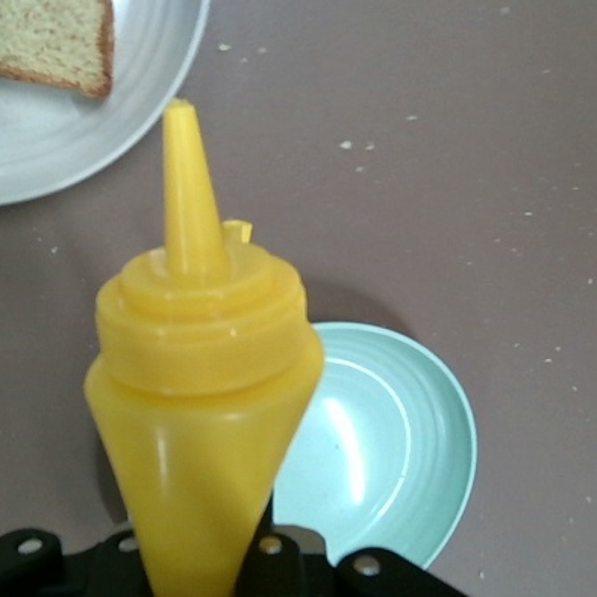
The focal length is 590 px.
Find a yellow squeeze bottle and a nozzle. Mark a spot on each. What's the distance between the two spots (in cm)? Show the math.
Yellow squeeze bottle: pixel (203, 376), depth ≈ 10.2 cm
Nozzle: pixel (197, 256), depth ≈ 10.0 cm
Difference across the image ≈ 2.1 cm
Depth difference = 10.2 - 10.0 = 0.2 cm
Distance = √(difference across the image² + depth difference²) = √(2.1² + 0.2²) = 2.1 cm
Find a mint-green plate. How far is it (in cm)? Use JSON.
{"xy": [379, 467], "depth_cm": 35.7}
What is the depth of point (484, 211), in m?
0.335
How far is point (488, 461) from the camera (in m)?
0.388
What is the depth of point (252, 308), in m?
0.102
